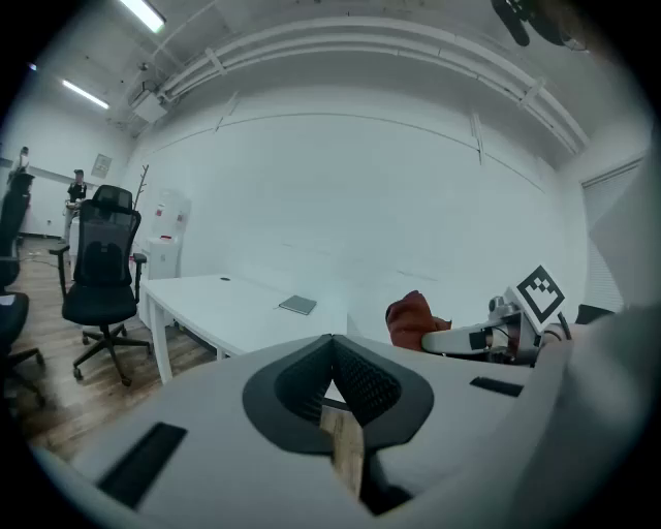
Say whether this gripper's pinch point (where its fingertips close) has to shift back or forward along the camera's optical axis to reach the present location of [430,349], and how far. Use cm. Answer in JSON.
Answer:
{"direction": "forward", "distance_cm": 4.9}

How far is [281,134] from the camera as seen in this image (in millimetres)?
1058

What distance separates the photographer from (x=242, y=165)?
1.096m

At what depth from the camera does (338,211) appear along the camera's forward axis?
96.9 centimetres

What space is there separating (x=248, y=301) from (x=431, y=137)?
5.517 ft

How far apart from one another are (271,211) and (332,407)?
1644 millimetres

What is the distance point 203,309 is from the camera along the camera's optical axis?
1.611 ft

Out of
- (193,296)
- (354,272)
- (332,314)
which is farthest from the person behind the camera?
(354,272)

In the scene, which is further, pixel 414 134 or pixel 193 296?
pixel 414 134

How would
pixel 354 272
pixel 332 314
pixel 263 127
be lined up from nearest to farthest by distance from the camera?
pixel 332 314 → pixel 354 272 → pixel 263 127

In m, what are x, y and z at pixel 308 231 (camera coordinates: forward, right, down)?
(0.991, -0.146, -0.199)

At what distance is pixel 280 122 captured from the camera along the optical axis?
3.510ft

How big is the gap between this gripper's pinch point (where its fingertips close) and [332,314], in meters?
0.756

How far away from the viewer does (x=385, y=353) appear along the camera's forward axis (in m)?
0.078

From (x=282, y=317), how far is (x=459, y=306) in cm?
108.3

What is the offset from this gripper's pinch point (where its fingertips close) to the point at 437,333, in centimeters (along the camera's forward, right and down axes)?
(4.9, 12.1, 3.3)

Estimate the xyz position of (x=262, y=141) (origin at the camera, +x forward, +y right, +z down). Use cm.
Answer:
(108.1, -58.6, -105.1)

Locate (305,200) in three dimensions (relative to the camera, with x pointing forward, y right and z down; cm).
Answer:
(100.1, -17.3, -41.6)

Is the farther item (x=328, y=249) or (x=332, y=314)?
(x=328, y=249)

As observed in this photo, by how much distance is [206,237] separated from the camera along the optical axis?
1115 mm

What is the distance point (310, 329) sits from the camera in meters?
0.611

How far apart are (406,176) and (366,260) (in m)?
0.650

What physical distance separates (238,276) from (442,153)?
1.795 metres

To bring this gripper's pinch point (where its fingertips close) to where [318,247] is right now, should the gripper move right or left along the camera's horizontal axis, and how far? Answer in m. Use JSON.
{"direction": "left", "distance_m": 0.085}

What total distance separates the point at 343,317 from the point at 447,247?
2.619ft

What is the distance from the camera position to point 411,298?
7.88 inches
